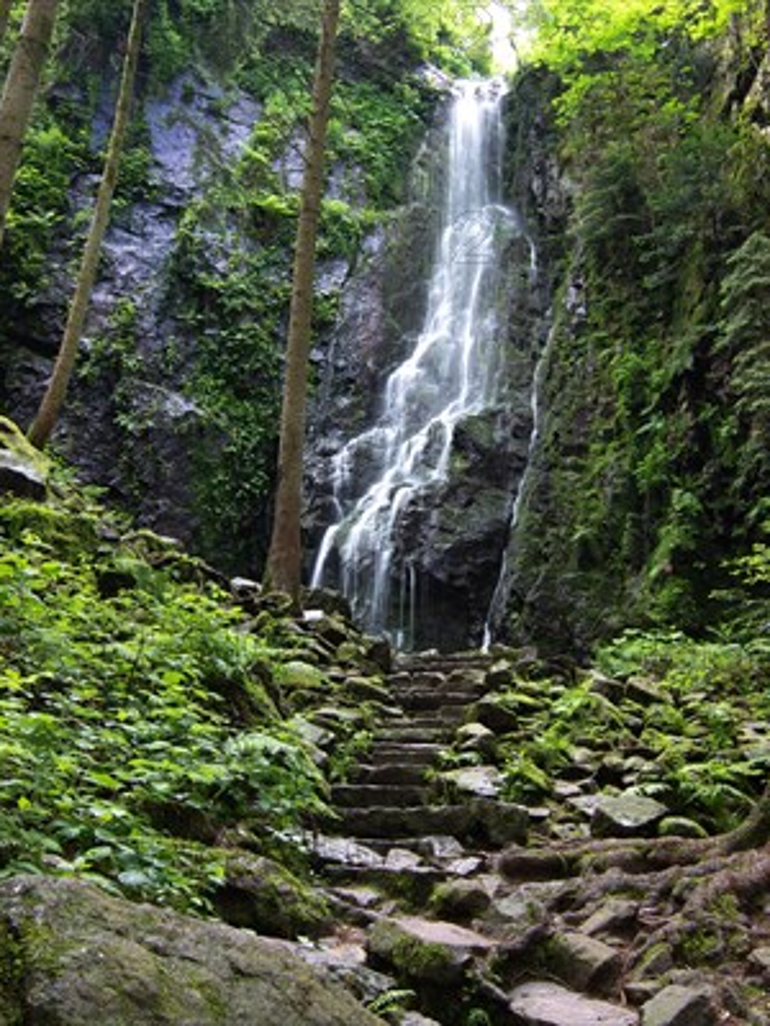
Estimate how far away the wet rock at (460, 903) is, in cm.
531.6
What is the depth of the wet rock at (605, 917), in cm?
496.1
